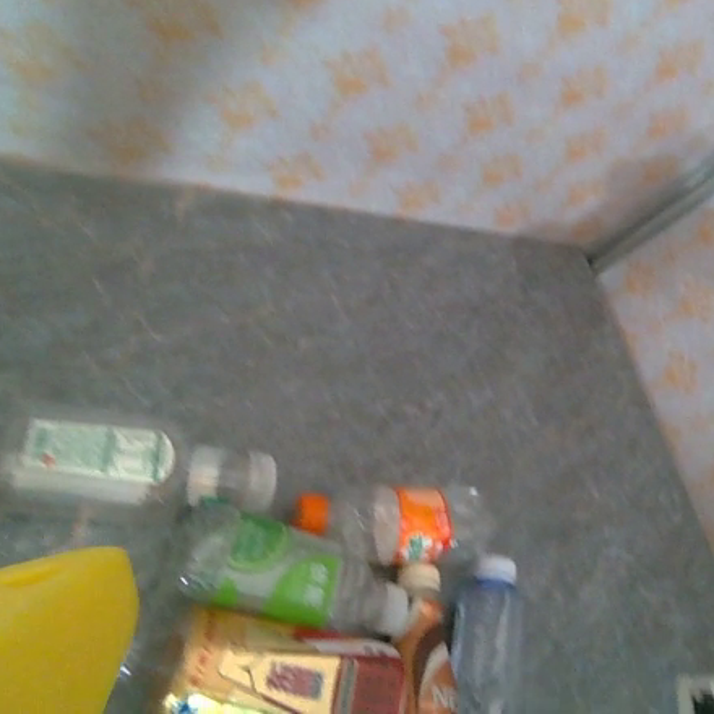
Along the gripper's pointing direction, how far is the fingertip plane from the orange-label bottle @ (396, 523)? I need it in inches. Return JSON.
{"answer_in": 11.2}
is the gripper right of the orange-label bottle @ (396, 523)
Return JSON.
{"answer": true}
